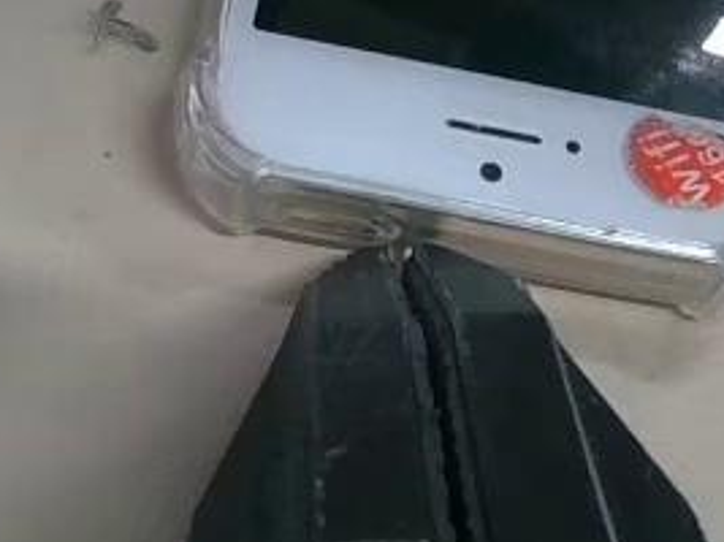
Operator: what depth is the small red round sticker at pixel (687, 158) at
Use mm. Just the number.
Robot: 108
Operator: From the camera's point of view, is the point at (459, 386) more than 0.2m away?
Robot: No.
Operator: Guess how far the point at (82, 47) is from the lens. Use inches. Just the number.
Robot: 4.3
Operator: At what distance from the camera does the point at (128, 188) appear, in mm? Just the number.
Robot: 102
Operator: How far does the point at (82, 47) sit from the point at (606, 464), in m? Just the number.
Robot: 0.069
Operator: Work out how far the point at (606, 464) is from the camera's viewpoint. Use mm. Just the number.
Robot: 69
